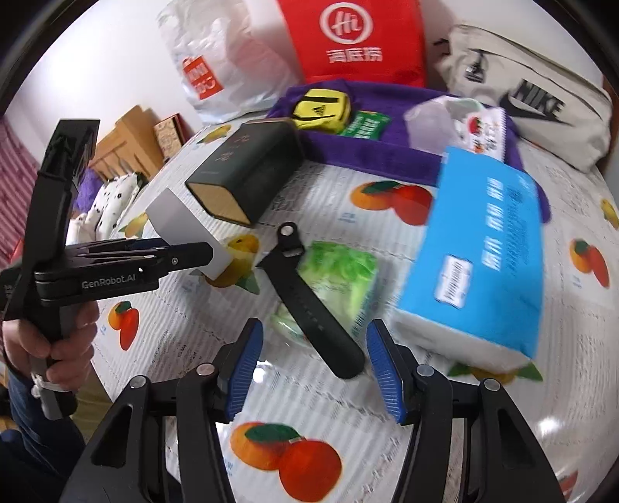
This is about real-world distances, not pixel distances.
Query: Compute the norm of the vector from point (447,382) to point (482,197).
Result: Roughly 12.2 centimetres.
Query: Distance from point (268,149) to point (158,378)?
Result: Roughly 25.1 centimetres.
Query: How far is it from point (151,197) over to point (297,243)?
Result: Roughly 33.8 centimetres.
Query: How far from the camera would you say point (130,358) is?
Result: Roughly 19.0 centimetres.
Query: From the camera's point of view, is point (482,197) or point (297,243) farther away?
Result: Point (297,243).
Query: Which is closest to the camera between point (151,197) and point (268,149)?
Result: Point (268,149).
